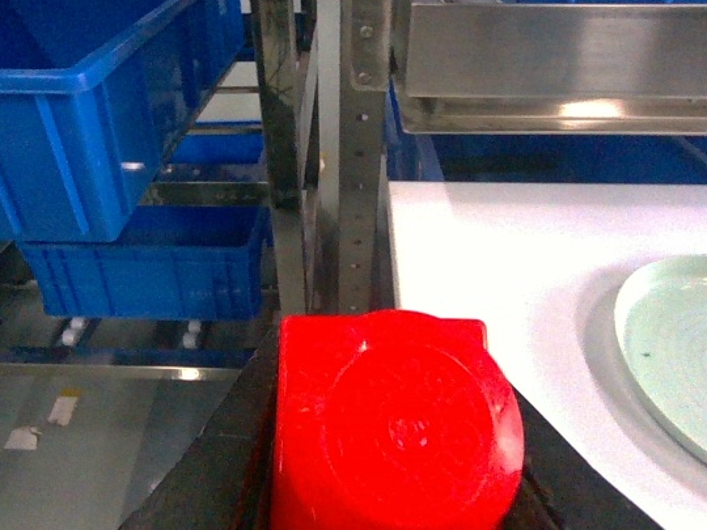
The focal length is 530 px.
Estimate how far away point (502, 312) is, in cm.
38.7
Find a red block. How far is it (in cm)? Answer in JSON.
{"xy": [394, 425], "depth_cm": 6.5}
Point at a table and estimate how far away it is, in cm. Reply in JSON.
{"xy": [506, 255], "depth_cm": 43.0}
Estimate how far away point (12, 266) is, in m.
1.11
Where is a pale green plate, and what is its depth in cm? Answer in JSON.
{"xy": [682, 346], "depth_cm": 35.6}
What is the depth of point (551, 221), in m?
0.46
